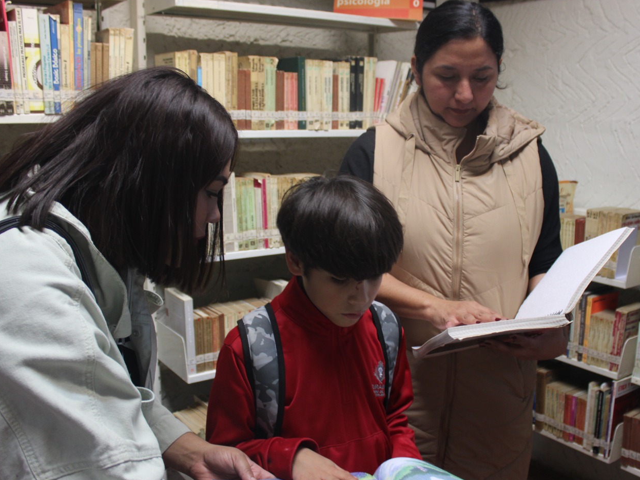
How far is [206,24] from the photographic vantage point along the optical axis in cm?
249

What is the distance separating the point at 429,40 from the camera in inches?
58.2

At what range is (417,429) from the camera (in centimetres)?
147

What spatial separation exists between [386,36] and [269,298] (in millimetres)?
1439

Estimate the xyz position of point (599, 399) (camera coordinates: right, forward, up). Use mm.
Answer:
(1143, 2363, -650)

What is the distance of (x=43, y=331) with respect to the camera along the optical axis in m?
0.61

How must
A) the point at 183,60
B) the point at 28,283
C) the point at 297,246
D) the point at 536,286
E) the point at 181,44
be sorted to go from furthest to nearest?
the point at 181,44 > the point at 183,60 > the point at 536,286 > the point at 297,246 > the point at 28,283

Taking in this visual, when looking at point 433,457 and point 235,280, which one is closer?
point 433,457

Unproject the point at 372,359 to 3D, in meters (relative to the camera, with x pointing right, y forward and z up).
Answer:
(0.11, 1.18, -0.24)

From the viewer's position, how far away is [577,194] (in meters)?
2.71

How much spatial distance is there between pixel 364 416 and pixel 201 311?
1311 mm

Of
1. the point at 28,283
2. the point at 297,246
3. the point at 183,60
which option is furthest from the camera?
the point at 183,60

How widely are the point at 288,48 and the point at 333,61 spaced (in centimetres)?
36

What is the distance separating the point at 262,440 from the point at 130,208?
0.48 m

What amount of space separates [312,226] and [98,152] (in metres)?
0.42

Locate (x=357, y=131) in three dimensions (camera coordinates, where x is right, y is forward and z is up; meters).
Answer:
(0.16, 2.49, 0.46)

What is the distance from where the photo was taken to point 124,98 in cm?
78

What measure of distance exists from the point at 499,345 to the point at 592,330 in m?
1.26

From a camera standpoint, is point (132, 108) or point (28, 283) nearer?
point (28, 283)

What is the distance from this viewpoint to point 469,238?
1.42m

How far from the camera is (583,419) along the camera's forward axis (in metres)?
2.42

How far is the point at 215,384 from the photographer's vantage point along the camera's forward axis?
1.10 meters
